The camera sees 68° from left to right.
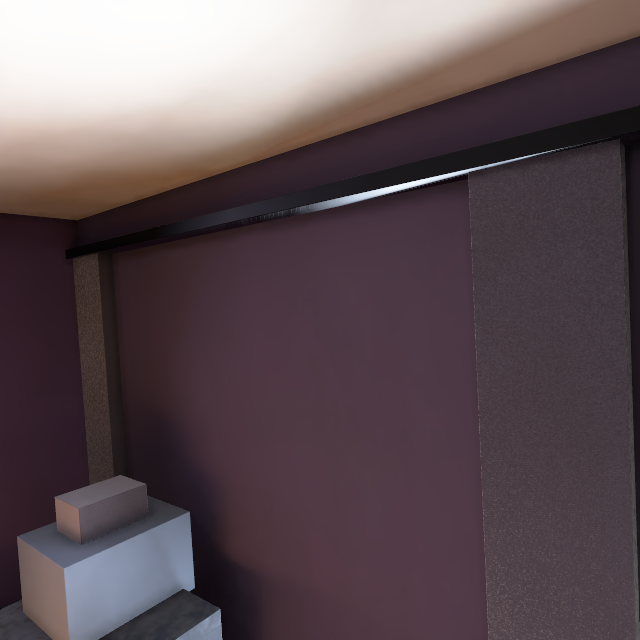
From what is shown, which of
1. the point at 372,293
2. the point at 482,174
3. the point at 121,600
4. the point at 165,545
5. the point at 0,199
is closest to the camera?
the point at 482,174

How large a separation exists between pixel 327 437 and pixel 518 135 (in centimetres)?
86.1

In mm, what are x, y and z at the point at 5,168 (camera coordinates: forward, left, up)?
(1335, 885, 426)

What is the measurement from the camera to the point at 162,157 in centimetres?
131.6

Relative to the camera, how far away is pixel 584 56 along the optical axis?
2.841ft

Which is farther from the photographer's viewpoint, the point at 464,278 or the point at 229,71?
the point at 464,278

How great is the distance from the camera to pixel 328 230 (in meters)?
1.253

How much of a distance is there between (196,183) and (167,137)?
0.416 metres

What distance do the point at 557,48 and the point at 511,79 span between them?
0.371 feet

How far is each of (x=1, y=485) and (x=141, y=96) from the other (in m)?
1.694

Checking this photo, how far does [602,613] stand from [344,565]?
0.638 meters

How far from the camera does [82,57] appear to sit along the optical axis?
0.783 m

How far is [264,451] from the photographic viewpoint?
1.459m

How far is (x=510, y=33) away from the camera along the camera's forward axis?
78.2 cm

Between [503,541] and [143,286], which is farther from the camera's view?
[143,286]

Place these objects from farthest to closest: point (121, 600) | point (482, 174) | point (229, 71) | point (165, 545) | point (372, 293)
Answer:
point (165, 545), point (121, 600), point (372, 293), point (482, 174), point (229, 71)

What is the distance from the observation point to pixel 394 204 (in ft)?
3.696

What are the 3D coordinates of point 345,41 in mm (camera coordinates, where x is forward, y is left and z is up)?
(779, -42, 457)

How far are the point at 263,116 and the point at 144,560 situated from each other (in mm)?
1217

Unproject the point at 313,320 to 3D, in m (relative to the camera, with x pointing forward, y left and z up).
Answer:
(1.304, 0.018, -0.001)

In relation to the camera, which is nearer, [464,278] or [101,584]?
[464,278]

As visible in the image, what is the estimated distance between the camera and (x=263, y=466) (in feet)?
4.811

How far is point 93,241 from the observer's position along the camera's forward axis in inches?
80.19
